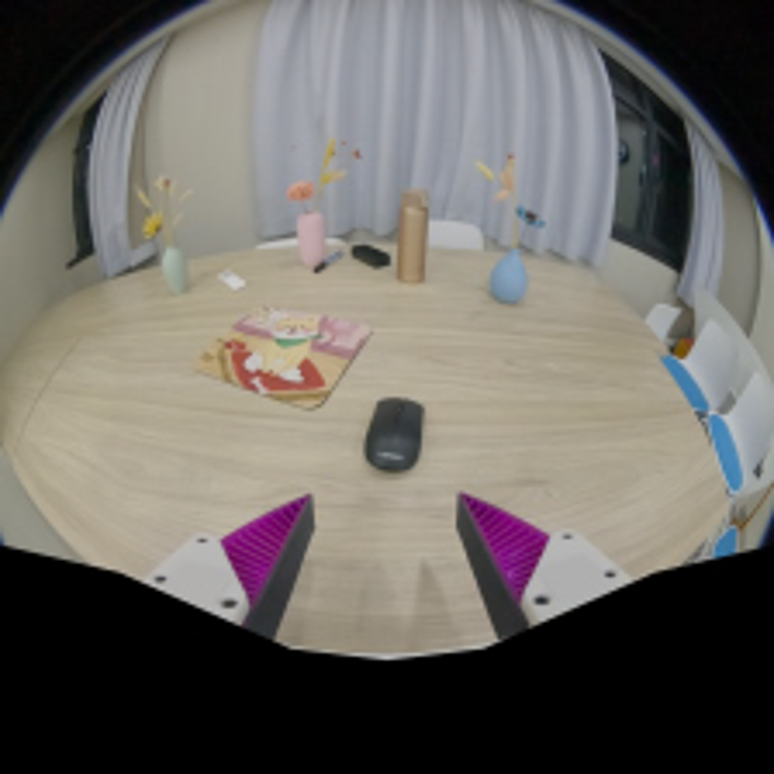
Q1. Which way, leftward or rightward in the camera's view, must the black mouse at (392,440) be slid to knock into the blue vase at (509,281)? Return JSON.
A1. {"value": "rightward"}

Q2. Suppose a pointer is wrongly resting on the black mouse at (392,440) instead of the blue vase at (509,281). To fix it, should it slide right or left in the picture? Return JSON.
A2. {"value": "right"}

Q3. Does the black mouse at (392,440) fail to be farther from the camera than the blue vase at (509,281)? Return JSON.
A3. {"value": "yes"}

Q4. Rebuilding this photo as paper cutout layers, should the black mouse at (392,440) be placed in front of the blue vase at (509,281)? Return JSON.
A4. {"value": "yes"}

